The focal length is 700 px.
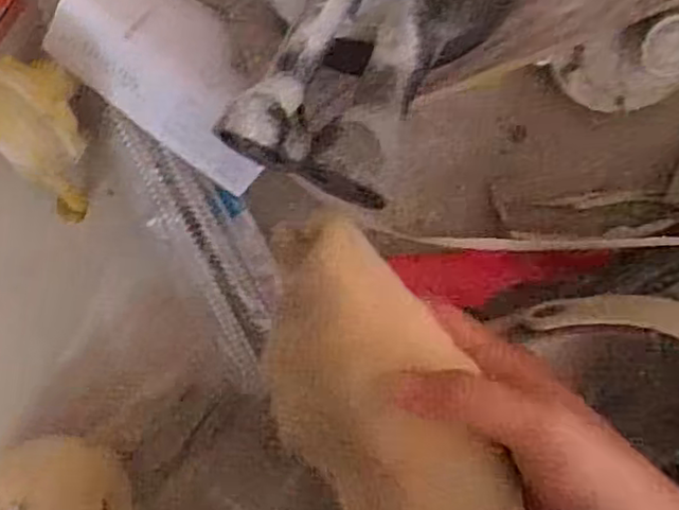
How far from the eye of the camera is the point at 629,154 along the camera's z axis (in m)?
0.437

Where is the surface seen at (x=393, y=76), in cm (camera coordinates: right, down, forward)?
(2.0, -7.3, 29.1)

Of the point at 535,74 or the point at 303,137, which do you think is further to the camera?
the point at 535,74

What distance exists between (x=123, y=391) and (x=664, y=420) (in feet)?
0.958

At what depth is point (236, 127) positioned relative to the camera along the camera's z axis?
0.285 m

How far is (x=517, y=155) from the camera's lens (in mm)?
442

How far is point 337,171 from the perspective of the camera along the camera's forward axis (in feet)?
0.915

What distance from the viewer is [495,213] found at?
0.448 m

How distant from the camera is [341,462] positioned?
294 millimetres

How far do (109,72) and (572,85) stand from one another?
25.2 centimetres

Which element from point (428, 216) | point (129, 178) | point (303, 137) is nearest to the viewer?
point (303, 137)

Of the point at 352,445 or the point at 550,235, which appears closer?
the point at 352,445

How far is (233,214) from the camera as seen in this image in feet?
1.343

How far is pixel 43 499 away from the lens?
394mm

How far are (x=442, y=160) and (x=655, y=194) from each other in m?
0.114

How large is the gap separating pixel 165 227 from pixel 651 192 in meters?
0.276

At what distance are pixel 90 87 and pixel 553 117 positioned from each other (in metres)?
0.268

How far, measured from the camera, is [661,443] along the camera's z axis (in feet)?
1.232

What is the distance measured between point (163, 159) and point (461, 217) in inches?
7.19

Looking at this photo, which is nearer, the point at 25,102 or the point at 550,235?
the point at 25,102

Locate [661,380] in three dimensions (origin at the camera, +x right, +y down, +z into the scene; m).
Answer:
(0.142, 0.055, 0.370)

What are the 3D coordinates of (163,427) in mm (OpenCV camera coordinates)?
(-113, 109, 443)

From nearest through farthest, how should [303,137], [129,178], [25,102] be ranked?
[303,137], [25,102], [129,178]
